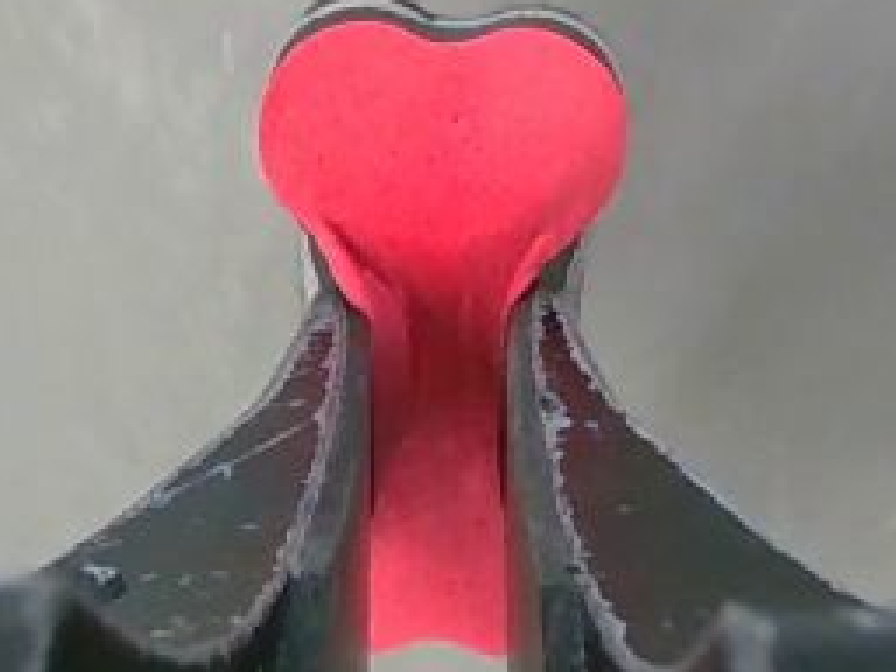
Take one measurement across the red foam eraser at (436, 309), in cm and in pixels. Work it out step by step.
Physical size ≈ 6.5 cm
Endpoints: (426, 640), (446, 21)
Size in pixels = sqrt((446 - 426)^2 + (640 - 21)^2) = 619 px
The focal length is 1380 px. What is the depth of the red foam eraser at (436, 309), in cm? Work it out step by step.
Depth = focal length * physical size / size in pixels = 1380 * 6.5 / 619 = 14.5 cm
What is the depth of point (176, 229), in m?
0.247
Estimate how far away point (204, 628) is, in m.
0.071
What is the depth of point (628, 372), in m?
0.230
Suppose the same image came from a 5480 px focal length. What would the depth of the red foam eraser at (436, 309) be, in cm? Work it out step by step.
Depth = focal length * physical size / size in pixels = 5480 * 6.5 / 619 = 57.5 cm
